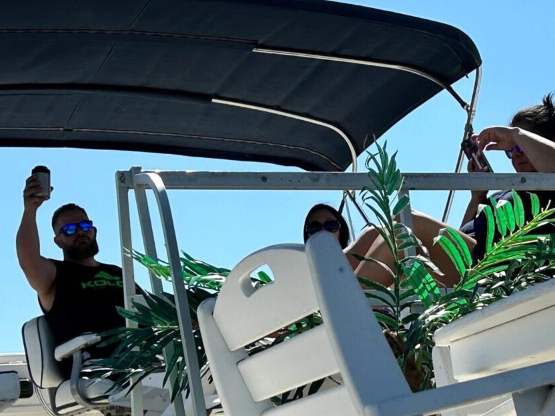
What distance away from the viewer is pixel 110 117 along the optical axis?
207 inches

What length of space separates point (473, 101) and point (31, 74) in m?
1.94

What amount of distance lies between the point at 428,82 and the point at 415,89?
0.08 meters

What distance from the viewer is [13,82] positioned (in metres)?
4.89

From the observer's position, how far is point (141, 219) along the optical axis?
3.21 m

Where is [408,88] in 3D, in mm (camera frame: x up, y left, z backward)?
(536, -587, -5246)

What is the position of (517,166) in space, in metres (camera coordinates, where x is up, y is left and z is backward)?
(0.16, -0.93, -4.49)

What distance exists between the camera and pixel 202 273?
313 centimetres

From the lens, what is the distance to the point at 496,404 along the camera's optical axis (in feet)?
10.2

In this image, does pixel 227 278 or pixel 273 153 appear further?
pixel 273 153

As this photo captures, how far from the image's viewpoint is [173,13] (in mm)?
4508

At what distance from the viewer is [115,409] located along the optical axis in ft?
15.0

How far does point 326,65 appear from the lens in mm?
5018

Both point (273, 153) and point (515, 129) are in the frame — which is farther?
point (273, 153)

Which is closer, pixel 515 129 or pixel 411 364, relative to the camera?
pixel 411 364

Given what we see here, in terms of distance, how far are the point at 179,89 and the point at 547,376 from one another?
12.9ft

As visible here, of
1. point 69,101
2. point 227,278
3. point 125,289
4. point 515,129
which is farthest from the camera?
point 69,101

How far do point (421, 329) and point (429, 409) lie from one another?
5.05 ft

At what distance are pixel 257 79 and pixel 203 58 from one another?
303 mm

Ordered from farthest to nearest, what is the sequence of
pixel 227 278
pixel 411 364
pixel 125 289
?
pixel 125 289 > pixel 411 364 > pixel 227 278

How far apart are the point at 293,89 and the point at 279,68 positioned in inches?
8.4

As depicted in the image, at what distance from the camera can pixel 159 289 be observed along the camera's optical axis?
3211 millimetres

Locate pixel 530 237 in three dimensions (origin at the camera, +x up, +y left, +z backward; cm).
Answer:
(-8, -67, -309)
